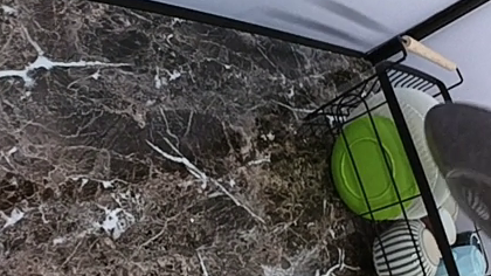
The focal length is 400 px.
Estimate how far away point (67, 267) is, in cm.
26.6
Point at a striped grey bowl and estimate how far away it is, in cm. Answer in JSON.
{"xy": [405, 252], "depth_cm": 51.4}
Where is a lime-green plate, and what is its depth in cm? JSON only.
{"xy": [360, 145], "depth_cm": 55.8}
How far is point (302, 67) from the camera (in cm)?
68.8
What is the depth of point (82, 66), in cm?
36.0
